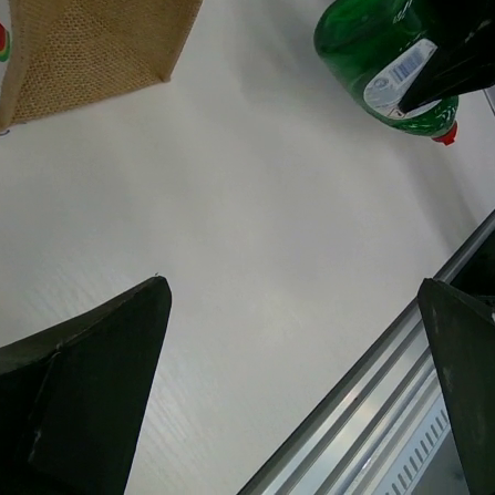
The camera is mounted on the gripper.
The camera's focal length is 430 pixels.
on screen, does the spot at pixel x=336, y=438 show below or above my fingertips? below
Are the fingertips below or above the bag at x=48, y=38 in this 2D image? below
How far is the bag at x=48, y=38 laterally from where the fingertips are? 137 millimetres left
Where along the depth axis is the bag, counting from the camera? 231 millimetres
